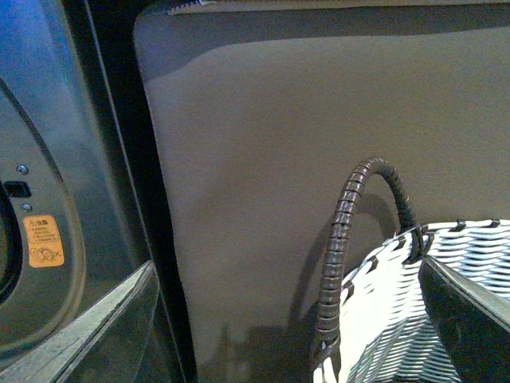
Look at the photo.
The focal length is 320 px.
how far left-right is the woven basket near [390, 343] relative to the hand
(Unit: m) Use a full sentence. Measured left/right from the fingertips, the woven basket near [390, 343] sits 0.142 m to the right.
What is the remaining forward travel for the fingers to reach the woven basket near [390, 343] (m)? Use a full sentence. Ignoring sideways offset, the woven basket near [390, 343] is ahead of the fingertips along the approach axis by 0.145 m.
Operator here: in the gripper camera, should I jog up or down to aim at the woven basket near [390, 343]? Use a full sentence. To point right at the woven basket near [390, 343], the image-frame shift for the gripper is down.
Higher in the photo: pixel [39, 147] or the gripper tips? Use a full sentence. Pixel [39, 147] is higher in the photo.
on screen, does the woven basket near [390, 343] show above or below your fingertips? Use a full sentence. In the photo, the woven basket near [390, 343] is below the fingertips.
